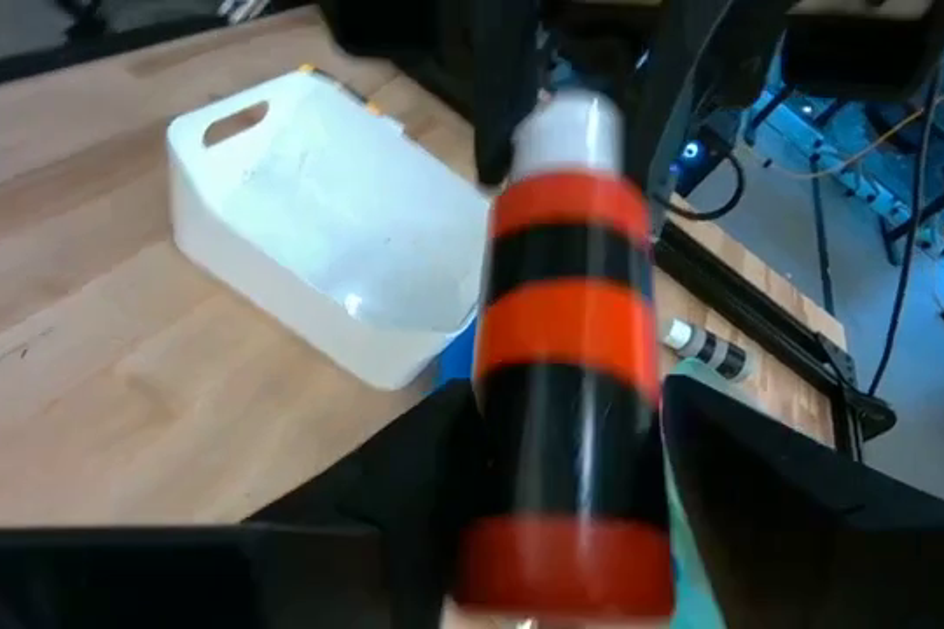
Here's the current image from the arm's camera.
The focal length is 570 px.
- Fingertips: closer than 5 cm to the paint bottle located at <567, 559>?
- Yep
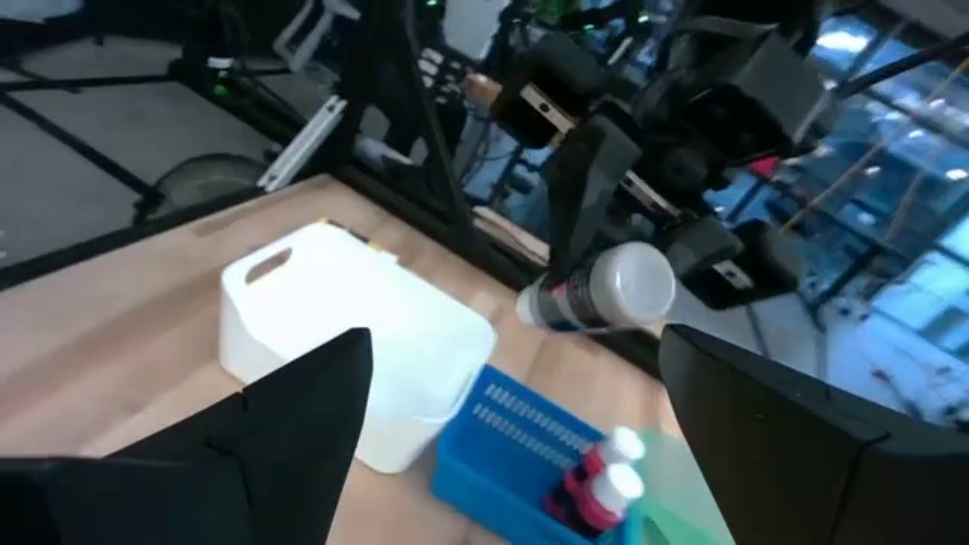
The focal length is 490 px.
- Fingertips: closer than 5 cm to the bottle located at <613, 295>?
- Nope
